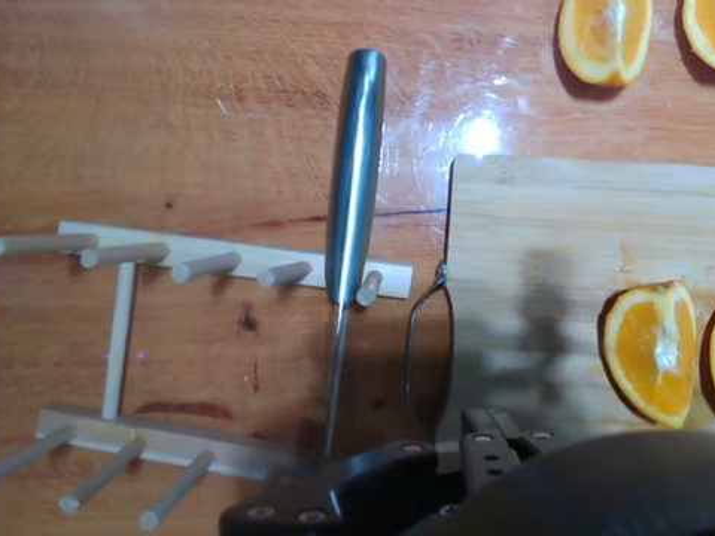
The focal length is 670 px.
Distance, the surface at (480, 231) to the surface at (513, 72)?
Answer:
0.099 m
The surface at (373, 265) is less than 0.3 m from camera, true?
Answer:
nope
Depth reading at the surface at (113, 82)?
Answer:
0.419 m
Taking depth into account, what's the distance between the surface at (113, 82) and the surface at (373, 265)?
Answer:
0.195 m
Looking at this photo, what's the depth of the surface at (133, 60)?
Answer:
0.418 m
The surface at (480, 231) is how far from the camera?
Answer:
0.388 m
So how far is the surface at (115, 113) from the surface at (133, 60)?
Answer:
0.034 m
Please tell me the depth of the surface at (714, 78) as seen from the camera.
Answer:
0.391 m
